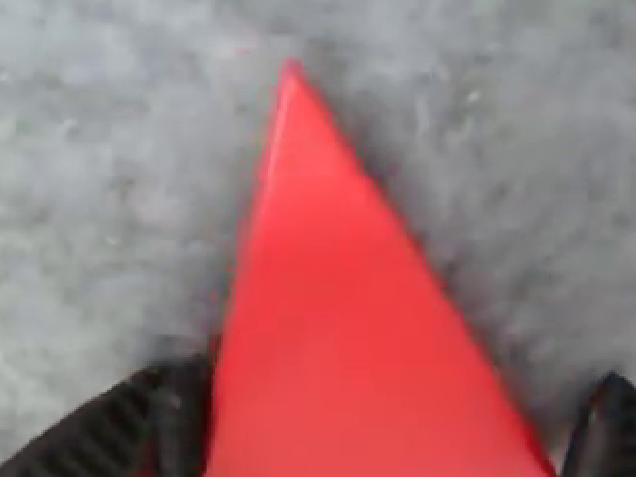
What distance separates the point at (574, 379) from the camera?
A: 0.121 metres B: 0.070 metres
A

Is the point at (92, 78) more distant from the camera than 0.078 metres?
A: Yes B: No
A

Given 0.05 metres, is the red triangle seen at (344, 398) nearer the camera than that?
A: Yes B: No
B

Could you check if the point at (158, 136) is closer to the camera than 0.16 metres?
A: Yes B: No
A

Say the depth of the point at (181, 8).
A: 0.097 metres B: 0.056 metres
A

